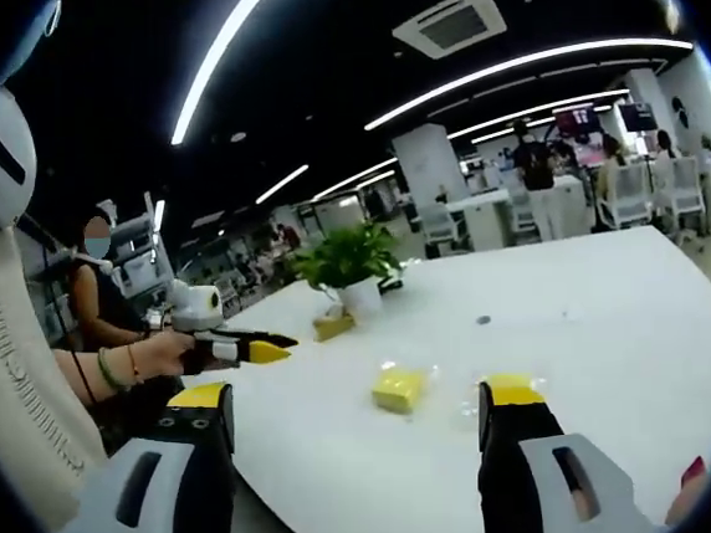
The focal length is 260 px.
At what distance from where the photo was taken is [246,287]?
565.3cm

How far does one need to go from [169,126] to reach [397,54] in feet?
8.69

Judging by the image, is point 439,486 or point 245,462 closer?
point 439,486

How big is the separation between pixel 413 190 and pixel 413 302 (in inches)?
206.05

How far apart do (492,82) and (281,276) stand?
20.178ft

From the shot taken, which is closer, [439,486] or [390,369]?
[439,486]

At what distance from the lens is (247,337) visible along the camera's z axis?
0.35 m

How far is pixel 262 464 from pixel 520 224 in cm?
330.5

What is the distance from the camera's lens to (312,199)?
5795 millimetres

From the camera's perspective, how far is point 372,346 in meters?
0.70

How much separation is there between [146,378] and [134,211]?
4696mm

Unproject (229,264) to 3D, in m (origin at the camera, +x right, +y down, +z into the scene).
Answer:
(-2.890, -0.067, 5.553)

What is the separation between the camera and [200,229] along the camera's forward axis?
17.621 feet

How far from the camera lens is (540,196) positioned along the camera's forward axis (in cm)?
217.0

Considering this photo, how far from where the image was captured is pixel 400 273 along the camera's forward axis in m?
1.19

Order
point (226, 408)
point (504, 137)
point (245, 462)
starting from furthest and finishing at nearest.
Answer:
point (504, 137), point (245, 462), point (226, 408)

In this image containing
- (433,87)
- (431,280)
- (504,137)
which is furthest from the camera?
(504,137)

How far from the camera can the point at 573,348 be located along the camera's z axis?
0.35 metres

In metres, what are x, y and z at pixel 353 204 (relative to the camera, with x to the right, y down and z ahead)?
(-0.042, -1.398, 5.806)

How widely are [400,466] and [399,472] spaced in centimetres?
1.2

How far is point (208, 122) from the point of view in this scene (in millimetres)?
2541

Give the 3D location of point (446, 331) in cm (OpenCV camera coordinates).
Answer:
(23.3, 16.4, 62.8)
